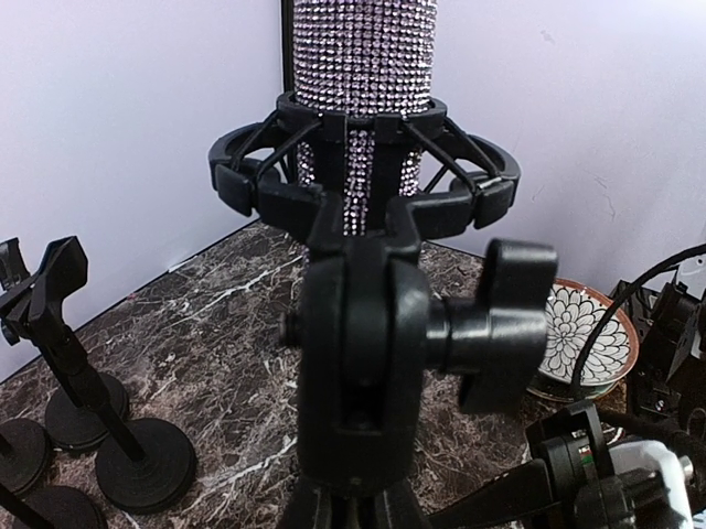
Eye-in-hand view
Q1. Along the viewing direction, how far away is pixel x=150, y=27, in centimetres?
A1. That's 44.9 centimetres.

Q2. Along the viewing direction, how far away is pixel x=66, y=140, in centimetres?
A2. That's 40.7 centimetres.

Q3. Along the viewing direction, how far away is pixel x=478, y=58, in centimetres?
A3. That's 54.9 centimetres.

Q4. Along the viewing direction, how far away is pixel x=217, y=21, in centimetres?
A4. That's 54.8 centimetres.

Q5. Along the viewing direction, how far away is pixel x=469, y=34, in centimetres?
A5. That's 53.5 centimetres.

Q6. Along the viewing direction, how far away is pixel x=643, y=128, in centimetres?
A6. That's 44.4 centimetres.

